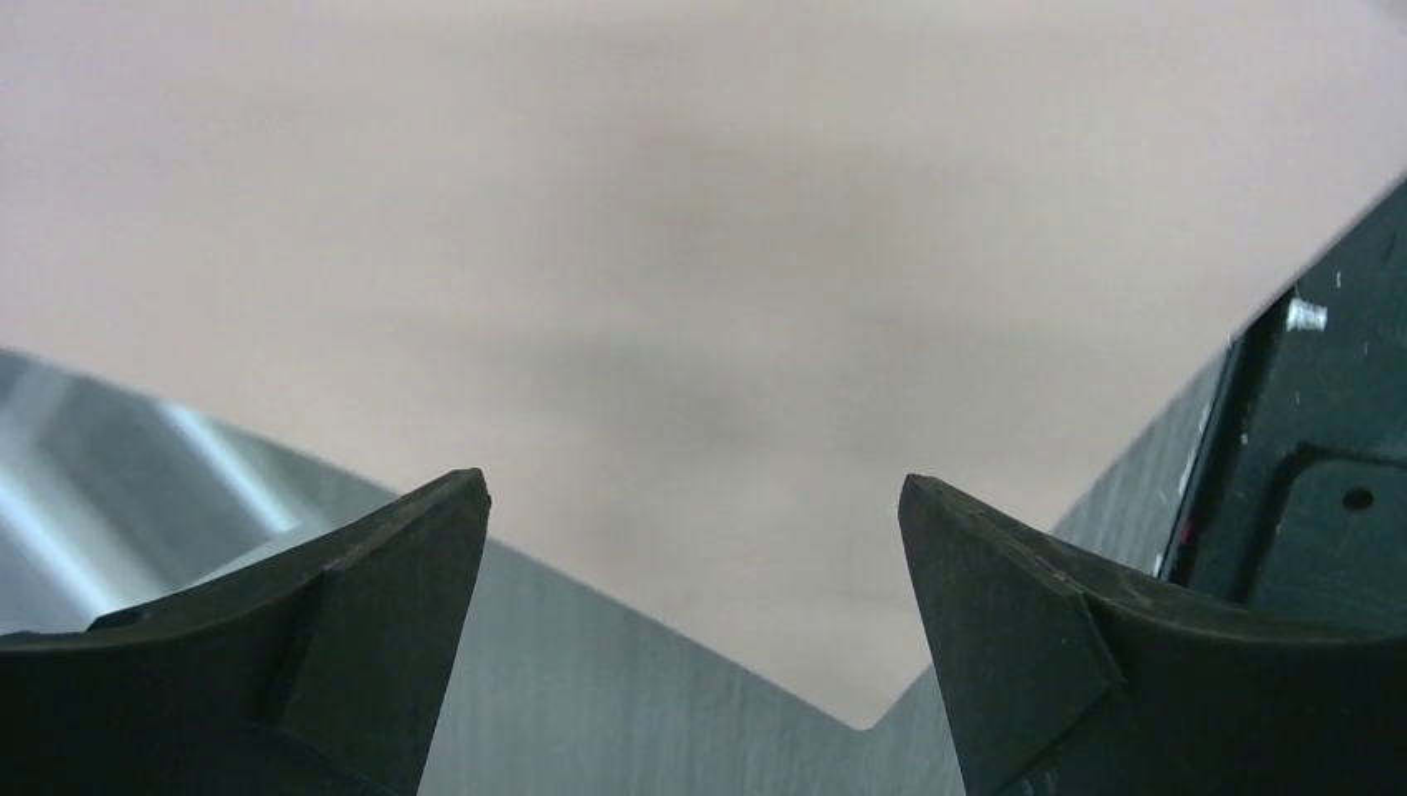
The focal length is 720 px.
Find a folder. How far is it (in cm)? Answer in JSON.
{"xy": [664, 249], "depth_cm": 22.3}
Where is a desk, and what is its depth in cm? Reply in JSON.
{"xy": [581, 664], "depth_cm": 27.7}
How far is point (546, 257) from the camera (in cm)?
23.4
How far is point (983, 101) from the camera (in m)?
0.189
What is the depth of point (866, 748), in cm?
25.2
